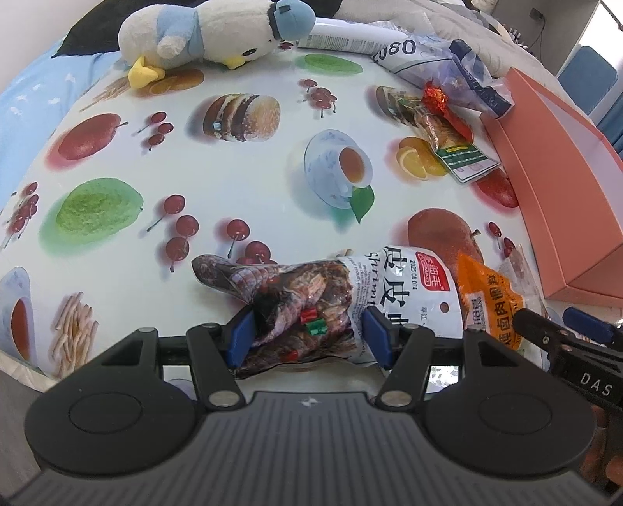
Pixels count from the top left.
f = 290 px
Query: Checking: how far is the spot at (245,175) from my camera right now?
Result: 9.9 inches
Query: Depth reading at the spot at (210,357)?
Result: 3.1 inches
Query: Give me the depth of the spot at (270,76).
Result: 13.8 inches
